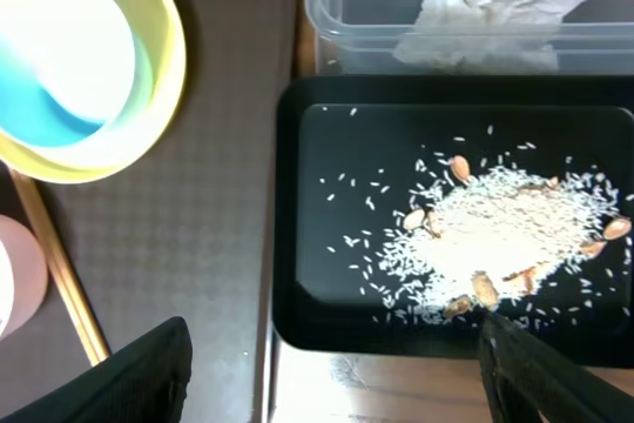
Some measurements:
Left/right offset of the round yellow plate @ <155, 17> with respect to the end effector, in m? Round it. Best guess: 0.13 m left.
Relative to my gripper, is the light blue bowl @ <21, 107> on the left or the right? From what I can see, left.
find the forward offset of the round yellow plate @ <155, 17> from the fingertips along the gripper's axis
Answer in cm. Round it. Roughly 25 cm ahead of the tips.
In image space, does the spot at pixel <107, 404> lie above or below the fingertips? In the photo, the spot at pixel <107, 404> is below the fingertips.
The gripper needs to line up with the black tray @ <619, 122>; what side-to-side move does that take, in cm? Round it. Close to 21 cm right.
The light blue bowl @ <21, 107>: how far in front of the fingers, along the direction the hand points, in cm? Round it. Close to 21 cm.
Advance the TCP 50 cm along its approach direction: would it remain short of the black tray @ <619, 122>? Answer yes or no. no
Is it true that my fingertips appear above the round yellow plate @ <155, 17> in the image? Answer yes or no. No.
